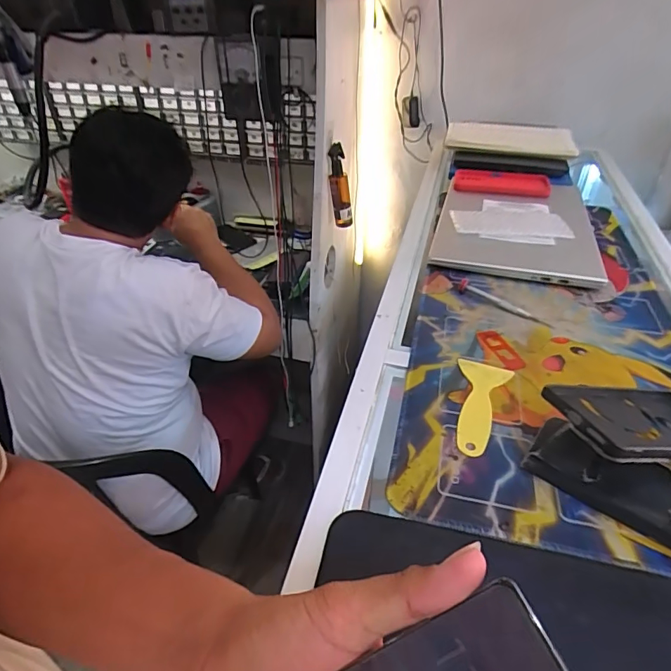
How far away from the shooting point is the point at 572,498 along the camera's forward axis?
366 mm

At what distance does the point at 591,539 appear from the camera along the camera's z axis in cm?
33.9

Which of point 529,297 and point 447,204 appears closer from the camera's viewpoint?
point 529,297

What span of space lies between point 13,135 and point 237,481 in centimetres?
115.0

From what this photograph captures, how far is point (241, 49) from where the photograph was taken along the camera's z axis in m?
0.761

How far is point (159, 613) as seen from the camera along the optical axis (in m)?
0.247

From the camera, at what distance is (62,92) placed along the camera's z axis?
1081 mm

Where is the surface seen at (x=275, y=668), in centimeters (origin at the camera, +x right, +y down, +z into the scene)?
(-2.6, 14.3, 19.8)

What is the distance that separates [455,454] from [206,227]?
78.1 cm

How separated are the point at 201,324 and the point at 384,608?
679mm

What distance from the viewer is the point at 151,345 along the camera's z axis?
2.546ft

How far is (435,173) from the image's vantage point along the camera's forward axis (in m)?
0.991

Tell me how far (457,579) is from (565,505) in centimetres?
22.0

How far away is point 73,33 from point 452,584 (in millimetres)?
1056

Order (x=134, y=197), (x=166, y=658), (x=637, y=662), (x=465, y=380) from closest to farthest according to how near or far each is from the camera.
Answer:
(x=166, y=658)
(x=637, y=662)
(x=465, y=380)
(x=134, y=197)

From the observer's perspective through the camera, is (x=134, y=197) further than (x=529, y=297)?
Yes

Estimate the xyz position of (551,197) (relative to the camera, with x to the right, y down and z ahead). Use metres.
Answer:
(0.382, -0.244, 0.813)

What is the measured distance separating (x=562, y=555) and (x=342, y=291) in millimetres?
1022

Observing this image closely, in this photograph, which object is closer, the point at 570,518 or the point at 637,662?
the point at 637,662

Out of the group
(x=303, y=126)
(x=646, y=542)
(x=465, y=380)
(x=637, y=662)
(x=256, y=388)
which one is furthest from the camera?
(x=256, y=388)

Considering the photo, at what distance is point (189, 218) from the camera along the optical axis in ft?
3.200

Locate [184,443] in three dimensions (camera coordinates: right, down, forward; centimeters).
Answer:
(-31.7, 22.7, 96.7)

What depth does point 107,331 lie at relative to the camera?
2.436 ft
